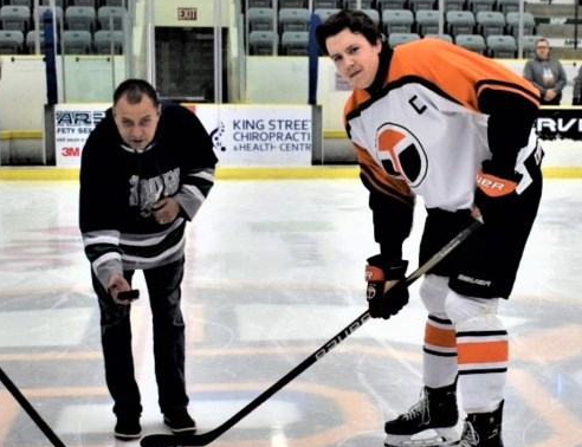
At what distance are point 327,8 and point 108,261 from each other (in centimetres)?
1210

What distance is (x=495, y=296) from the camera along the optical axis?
3.10 m

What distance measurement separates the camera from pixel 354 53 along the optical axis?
311 cm

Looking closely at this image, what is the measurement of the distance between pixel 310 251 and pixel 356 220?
1674mm

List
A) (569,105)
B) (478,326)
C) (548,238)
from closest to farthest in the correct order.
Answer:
(478,326) → (548,238) → (569,105)

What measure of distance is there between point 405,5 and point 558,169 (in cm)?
375

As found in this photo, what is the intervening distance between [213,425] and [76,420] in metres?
0.48

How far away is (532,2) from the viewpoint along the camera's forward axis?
17.5m

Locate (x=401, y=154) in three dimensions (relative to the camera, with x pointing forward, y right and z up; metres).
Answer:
(3.22, 0.32, 0.20)

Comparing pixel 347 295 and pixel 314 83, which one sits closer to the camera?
pixel 347 295

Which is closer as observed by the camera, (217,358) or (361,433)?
(361,433)

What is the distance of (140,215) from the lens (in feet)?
11.2

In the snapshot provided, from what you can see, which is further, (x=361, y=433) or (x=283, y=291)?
(x=283, y=291)

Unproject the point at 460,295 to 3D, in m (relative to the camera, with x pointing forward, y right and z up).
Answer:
(3.12, 0.48, -0.20)

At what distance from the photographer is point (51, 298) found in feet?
18.9

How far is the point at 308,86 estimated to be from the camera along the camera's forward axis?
13.8 m

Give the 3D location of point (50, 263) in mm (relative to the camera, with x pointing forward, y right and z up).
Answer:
(6853, -1531, -250)

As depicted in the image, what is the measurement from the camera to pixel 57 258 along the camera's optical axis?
7.03m

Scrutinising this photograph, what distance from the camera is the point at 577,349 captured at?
474cm

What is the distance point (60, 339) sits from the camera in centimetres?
488

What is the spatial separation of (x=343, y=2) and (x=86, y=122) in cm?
442

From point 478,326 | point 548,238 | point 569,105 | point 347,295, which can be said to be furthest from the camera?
point 569,105

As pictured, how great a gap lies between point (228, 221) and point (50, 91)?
14.9ft
